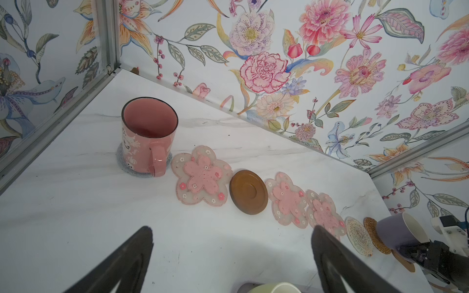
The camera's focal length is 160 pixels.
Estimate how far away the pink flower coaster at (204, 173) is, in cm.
39.6
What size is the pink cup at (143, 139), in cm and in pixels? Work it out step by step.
True size ≈ 13.5 cm
Edges: (135, 171), (155, 98)
Apparent size = √((155 - 135)² + (171 - 98)²) = 76 px
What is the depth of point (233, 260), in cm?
32.5
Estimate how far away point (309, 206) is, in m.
0.50
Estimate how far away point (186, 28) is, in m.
0.45
